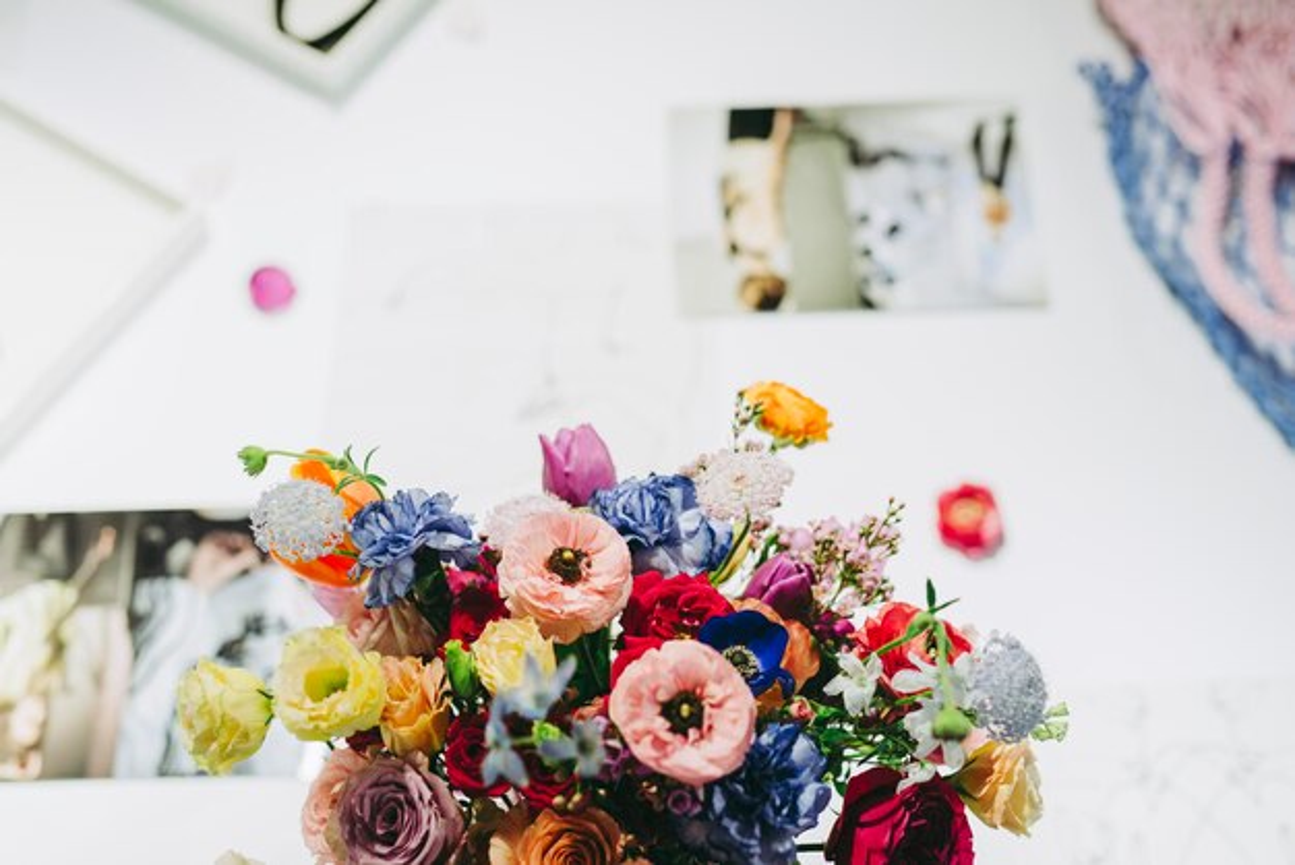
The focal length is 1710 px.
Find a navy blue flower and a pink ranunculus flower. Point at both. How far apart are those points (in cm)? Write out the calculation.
Navy blue flower: at (665, 524), depth ~ 83.5 cm
Pink ranunculus flower: at (685, 712), depth ~ 75.6 cm
Offset across the image ~ 7.9 cm
Depth offset = 83.5 - 75.6 = 7.9 cm
Distance = sqrt(offset across the image**2 + depth offset**2) = sqrt(7.9**2 + 7.9**2) = 11.2 cm
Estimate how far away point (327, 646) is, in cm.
77.6
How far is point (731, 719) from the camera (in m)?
0.751
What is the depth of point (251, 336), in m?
1.232
